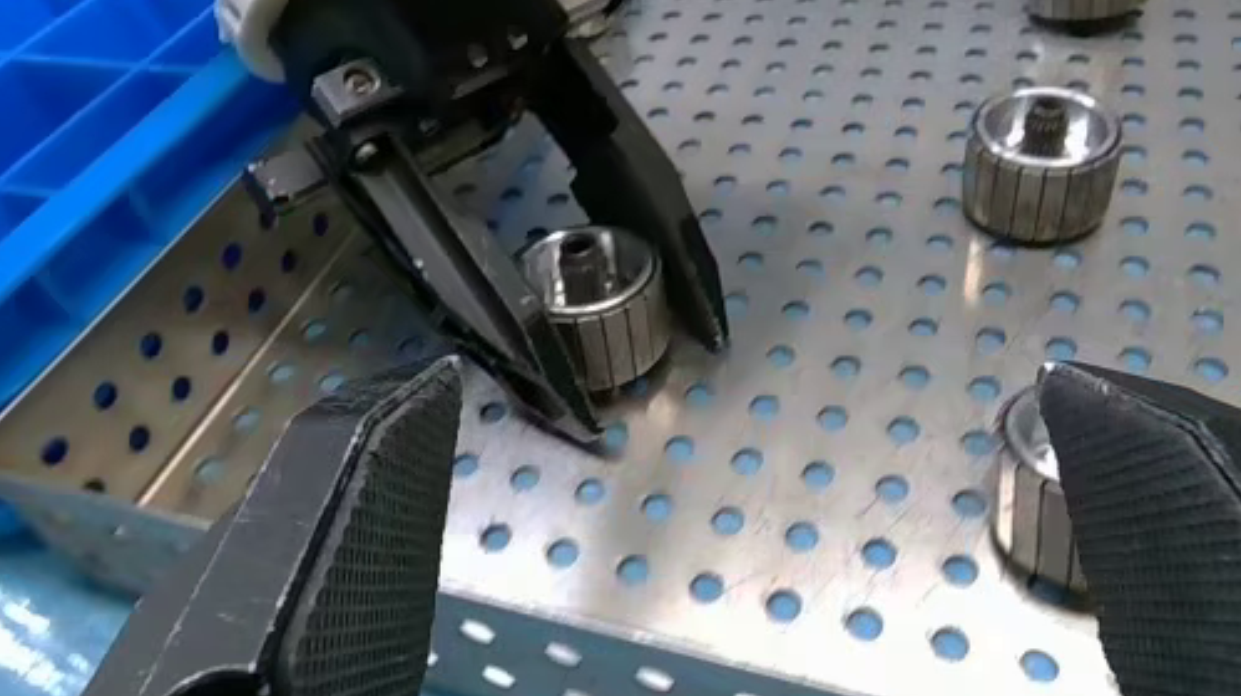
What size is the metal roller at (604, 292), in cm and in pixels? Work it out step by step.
True size ~ 3.7 cm
Endpoints: (570, 229), (646, 368)
Size in the image = sqrt((646 - 570)**2 + (368 - 229)**2) = 158 px
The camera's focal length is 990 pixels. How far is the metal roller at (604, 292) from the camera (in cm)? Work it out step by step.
Depth = focal length * true size / size in the image = 990 * 3.7 / 158 = 23.2 cm
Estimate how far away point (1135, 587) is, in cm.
8.6
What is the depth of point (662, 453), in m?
0.207
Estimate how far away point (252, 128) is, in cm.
23.0
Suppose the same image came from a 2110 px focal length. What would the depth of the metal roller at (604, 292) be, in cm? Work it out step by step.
Depth = focal length * true size / size in the image = 2110 * 3.7 / 158 = 49.4 cm
